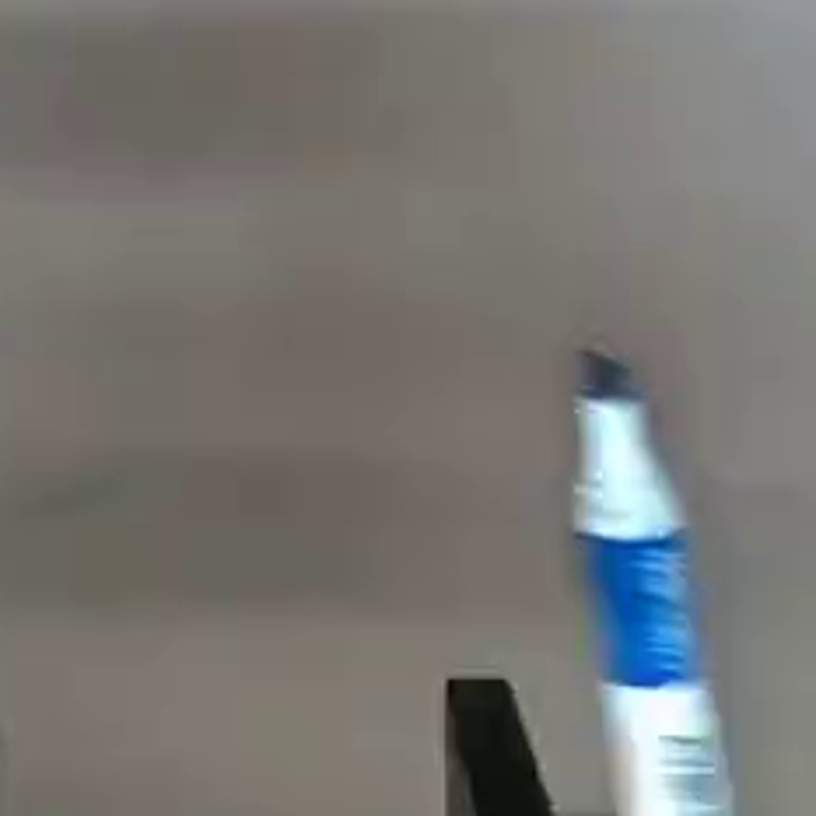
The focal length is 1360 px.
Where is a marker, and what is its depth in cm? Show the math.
Location: (646, 614)
Edge pixels: (596, 637), (700, 620)
Size in pixels = √((700 − 596)² + (637 − 620)²) = 105 px
Real size ≈ 1.9 cm
Depth = focal length × real size ÷ size in pixels = 1360 × 1.9 ÷ 105 = 24.6 cm
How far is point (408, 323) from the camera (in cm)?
24.4
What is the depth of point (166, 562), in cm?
26.1
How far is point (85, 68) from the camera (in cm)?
24.5
